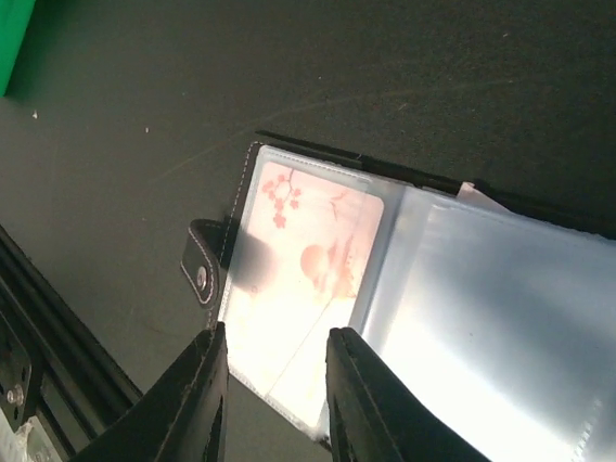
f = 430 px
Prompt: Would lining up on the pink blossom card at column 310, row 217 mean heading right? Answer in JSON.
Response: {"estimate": true}

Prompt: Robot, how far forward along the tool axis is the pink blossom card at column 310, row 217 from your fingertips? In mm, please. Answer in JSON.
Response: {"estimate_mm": 65}

